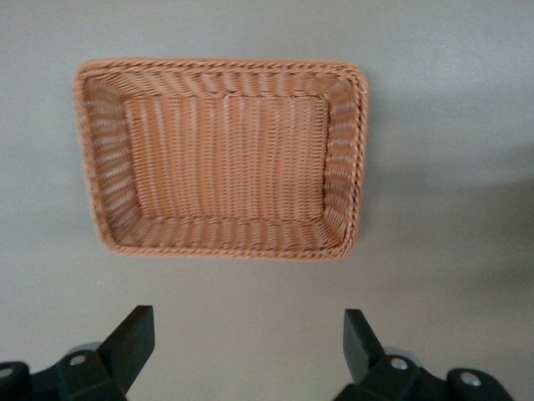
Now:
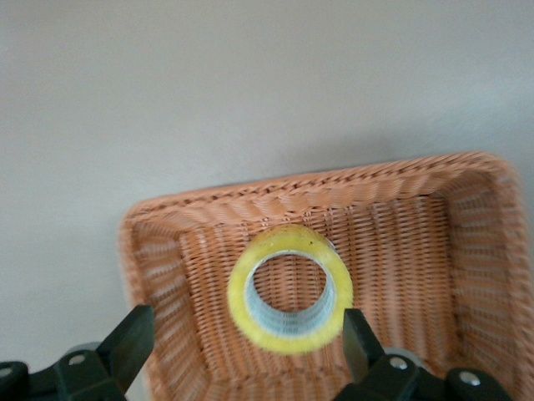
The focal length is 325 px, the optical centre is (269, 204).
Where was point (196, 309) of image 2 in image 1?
[134, 160]
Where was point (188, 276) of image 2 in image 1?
[130, 133]
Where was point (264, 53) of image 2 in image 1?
out of view
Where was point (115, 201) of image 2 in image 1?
[73, 62]
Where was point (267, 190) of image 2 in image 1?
[190, 66]
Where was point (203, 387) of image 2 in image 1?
[135, 218]
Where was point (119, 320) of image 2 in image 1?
[73, 162]
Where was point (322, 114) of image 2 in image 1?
[248, 16]
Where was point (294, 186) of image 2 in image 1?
[211, 66]
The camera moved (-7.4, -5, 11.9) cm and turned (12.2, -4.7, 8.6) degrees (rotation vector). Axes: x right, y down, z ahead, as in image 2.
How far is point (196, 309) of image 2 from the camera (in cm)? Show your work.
In image 1: (134, 160)
Lens distortion: small
Without the rotation = (134, 160) rotated by (-12.2, 4.7, -8.6) degrees = (164, 248)
Parallax in y = 248 - 309 = -61 px
Pixels from centre = 248 - 204 = 44 px
Depth = (focal length * move down - pixels from centre * move ahead) / parallax = (325 * (-5) - 44 * 11.9) / (-61) = (-1625 - 523.6) / (-61) = -2148.6 / (-61) = 35.2 cm
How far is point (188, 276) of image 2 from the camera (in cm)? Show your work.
In image 1: (130, 133)
Lens distortion: small
Without the rotation = (130, 133) rotated by (-12.2, 4.7, -8.6) degrees = (159, 223)
Parallax in y = 223 - 276 = -53 px
Pixels from centre = 223 - 204 = 19 px
Depth = (focal length * move down - pixels from centre * move ahead) / parallax = (325 * (-5) - 19 * 11.9) / (-53) = (-1625 - 226.1) / (-53) = -1851.1 / (-53) = 34.9 cm
